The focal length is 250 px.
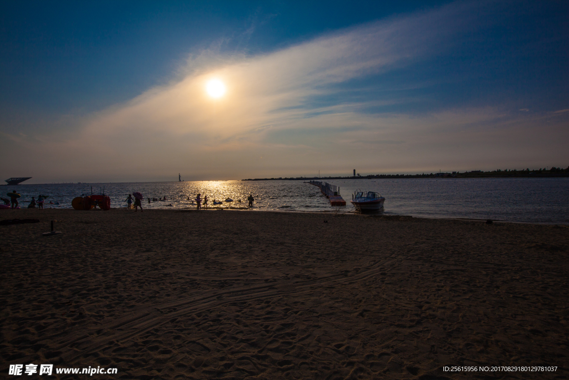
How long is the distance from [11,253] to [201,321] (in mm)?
9317

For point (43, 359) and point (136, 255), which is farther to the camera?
point (136, 255)

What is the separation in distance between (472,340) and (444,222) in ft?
53.0

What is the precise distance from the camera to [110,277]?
7.05m

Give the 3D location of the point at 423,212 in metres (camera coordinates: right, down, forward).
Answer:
(15.86, 2.53, 28.66)

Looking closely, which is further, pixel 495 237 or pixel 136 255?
pixel 495 237

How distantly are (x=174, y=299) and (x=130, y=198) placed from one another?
27.6m

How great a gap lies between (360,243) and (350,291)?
17.5 feet

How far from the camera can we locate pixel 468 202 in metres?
38.2

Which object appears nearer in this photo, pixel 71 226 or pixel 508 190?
pixel 71 226

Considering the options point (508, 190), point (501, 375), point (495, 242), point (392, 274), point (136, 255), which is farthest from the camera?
point (508, 190)

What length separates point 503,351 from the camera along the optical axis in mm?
4094

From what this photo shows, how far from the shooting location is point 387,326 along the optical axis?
476 cm

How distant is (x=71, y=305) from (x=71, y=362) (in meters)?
2.17

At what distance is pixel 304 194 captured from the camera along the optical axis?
7175 centimetres

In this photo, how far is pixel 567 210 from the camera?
1083 inches

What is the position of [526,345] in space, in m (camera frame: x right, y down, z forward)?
(4.08, 2.62, 4.24)

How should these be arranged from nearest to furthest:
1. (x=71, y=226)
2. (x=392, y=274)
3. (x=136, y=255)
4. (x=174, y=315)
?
(x=174, y=315) → (x=392, y=274) → (x=136, y=255) → (x=71, y=226)

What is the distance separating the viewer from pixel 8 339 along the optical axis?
13.7 feet

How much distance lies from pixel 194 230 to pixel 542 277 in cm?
1498

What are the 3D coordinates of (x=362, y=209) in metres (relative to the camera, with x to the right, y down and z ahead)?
(8.44, 2.12, 27.39)

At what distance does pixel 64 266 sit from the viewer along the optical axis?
786 centimetres

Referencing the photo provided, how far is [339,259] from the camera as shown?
9.04 m
